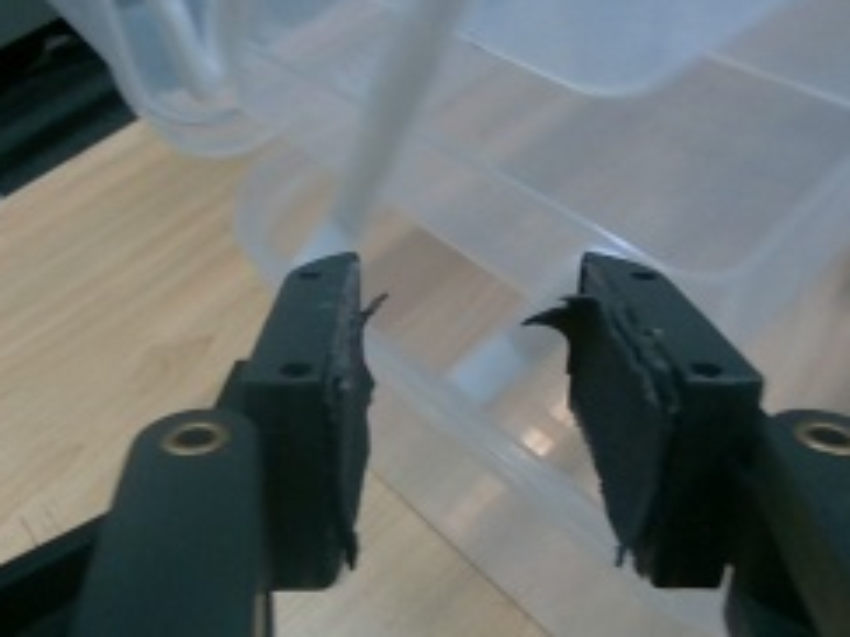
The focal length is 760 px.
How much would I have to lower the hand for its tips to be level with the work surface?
I'd estimate 0.142 meters.
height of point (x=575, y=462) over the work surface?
Its height is 0.000 meters.
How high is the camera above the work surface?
The camera is at 0.232 meters.
